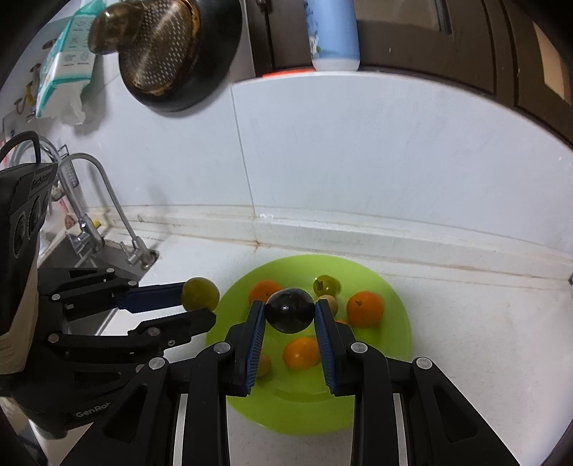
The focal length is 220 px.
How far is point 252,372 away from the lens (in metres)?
0.074

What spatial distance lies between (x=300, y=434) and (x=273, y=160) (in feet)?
0.993

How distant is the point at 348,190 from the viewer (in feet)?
0.888

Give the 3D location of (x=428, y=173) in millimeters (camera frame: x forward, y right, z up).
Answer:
(219, 167, 88)

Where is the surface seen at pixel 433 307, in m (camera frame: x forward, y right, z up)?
(0.229, 0.181, -0.076)

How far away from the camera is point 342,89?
18.9cm

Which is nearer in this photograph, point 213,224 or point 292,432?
point 292,432

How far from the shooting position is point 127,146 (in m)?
0.314

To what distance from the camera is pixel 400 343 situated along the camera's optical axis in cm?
18.6

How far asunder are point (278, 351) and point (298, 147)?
0.235m

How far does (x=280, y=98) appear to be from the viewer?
21.4 cm

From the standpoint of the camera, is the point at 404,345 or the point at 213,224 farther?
the point at 213,224

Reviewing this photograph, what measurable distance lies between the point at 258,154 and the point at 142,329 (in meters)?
0.245

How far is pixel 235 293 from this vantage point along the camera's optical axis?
0.852 feet

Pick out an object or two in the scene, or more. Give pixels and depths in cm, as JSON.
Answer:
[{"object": "dark plum", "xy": [289, 311], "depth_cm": 11.4}]

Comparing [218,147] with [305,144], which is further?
[218,147]

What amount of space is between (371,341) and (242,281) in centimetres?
16.9

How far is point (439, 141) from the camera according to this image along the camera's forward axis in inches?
7.43
